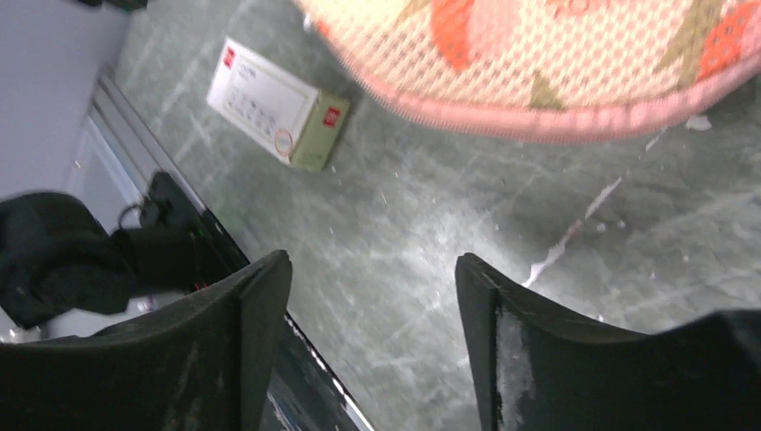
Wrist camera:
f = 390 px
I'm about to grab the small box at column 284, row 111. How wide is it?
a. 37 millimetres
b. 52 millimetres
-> b. 52 millimetres
